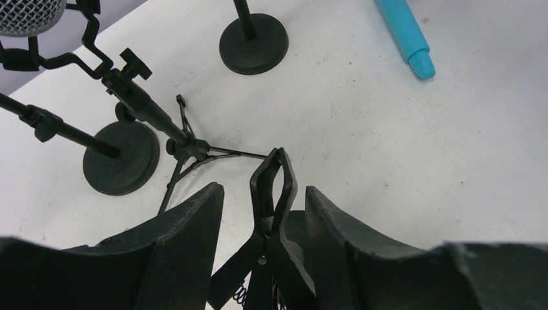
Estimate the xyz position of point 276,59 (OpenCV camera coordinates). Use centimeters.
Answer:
(0.6, -15.0, 42.1)

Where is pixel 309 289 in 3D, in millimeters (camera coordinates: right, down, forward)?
(16, 55, 118)

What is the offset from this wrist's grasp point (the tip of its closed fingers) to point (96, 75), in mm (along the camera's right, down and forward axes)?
(-124, -78, 54)

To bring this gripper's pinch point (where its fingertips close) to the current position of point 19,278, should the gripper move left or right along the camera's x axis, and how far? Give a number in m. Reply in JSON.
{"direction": "left", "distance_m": 0.026}

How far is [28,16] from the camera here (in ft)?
0.441

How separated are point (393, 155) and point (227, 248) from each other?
0.793 ft

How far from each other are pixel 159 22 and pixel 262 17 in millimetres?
193

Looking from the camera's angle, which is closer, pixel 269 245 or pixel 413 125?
pixel 269 245

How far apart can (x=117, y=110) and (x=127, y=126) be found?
0.588 feet

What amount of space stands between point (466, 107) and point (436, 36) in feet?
0.391

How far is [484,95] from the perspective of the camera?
361 millimetres

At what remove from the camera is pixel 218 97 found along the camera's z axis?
425 mm

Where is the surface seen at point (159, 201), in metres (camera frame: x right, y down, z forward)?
(-0.155, 0.059, 0.384)

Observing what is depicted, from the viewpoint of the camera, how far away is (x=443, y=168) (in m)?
0.341

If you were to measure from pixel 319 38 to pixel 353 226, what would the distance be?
40.3 cm

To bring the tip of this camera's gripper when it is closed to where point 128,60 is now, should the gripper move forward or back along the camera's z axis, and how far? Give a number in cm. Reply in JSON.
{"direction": "forward", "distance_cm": 6.5}

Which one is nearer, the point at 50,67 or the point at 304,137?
the point at 50,67

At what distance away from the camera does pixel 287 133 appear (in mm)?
388

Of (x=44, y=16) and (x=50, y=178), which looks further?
(x=50, y=178)

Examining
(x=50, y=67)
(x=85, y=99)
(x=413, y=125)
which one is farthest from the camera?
(x=85, y=99)

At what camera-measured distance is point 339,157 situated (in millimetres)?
366

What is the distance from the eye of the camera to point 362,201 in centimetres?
34.3

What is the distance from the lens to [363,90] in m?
0.391

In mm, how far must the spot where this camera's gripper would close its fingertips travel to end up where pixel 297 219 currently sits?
208

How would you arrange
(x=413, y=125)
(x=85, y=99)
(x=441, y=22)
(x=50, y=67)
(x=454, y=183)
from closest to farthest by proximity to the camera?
(x=50, y=67)
(x=454, y=183)
(x=413, y=125)
(x=441, y=22)
(x=85, y=99)

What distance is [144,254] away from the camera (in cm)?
6.0

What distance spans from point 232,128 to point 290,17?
211mm
